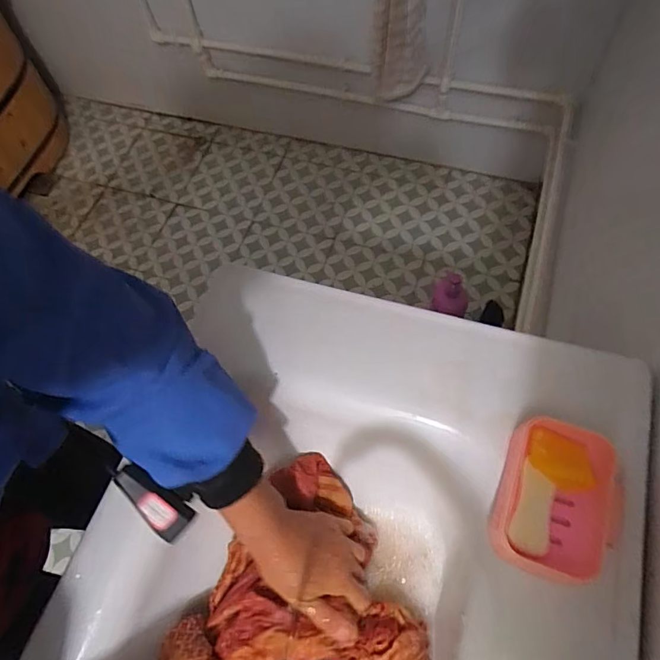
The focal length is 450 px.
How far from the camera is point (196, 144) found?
1.62 m

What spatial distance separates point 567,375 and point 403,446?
0.17 meters

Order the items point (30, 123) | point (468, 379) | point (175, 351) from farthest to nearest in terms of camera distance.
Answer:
point (30, 123) → point (468, 379) → point (175, 351)

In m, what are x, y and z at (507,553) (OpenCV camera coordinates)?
(0.146, 0.184, 0.372)

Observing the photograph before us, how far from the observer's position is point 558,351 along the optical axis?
433mm

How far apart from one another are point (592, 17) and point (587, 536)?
1.37 metres

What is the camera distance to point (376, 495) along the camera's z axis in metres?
0.49

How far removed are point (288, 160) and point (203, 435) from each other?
1.39 meters

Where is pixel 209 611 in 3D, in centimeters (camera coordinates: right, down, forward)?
(-11.5, 26.9, 42.9)

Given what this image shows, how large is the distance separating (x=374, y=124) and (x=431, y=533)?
4.233ft

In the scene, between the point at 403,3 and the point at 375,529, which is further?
the point at 403,3

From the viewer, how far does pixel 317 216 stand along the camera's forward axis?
148.4 cm

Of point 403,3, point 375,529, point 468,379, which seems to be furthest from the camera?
point 403,3

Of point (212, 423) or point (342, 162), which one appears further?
point (342, 162)

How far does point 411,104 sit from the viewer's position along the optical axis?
1324 mm

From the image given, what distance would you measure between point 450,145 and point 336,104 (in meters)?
0.38

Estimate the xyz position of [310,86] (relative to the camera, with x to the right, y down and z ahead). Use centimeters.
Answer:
(-6.0, -73.6, 135.8)

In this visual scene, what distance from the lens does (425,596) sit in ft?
1.53

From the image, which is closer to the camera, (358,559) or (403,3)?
(358,559)

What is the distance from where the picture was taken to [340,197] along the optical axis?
4.941 ft

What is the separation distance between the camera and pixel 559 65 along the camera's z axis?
1332 millimetres

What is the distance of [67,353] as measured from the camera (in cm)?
25.7

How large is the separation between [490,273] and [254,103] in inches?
36.52
